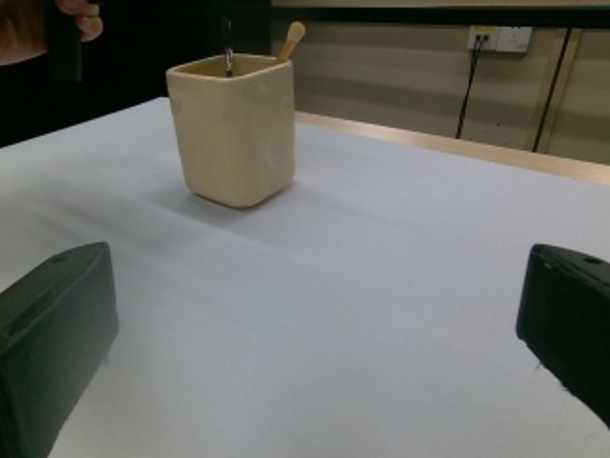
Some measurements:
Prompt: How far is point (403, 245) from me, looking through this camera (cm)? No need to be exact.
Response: About 30 centimeters.

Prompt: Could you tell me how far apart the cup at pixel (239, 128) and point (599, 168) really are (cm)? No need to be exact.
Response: About 38 centimeters.

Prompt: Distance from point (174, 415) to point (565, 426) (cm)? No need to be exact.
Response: About 17 centimeters.

